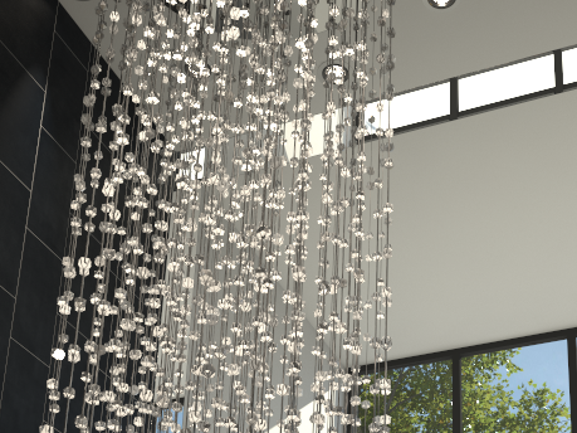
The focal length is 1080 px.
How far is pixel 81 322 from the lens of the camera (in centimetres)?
533

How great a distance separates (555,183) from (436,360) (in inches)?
80.6

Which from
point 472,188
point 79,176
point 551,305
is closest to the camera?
point 79,176

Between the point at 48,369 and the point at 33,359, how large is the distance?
107 millimetres

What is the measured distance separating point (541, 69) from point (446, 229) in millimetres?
1379

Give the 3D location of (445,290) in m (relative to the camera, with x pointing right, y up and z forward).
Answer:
(1.08, -0.48, 7.65)

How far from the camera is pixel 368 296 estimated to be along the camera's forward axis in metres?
7.77

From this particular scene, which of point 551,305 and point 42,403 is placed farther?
point 551,305

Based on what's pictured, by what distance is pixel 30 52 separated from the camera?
18.2ft

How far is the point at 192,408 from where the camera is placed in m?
4.33

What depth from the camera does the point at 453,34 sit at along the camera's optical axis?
591cm

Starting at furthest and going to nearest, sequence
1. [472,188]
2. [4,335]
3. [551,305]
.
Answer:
[551,305] > [472,188] > [4,335]

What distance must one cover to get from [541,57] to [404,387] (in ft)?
10.1

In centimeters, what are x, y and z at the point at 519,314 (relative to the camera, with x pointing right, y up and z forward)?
(164, -65, 783)

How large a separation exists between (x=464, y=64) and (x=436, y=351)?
283 centimetres

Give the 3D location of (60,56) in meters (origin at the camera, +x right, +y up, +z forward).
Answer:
(-1.08, 0.71, 5.80)

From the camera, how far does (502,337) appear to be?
26.6 feet

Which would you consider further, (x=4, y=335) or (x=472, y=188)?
(x=472, y=188)

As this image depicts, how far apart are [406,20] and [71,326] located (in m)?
2.23

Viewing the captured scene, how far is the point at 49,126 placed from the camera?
5.54 metres

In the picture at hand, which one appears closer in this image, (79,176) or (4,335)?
(79,176)

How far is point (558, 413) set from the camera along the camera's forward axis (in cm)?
760

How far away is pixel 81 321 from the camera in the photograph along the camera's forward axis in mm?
5329
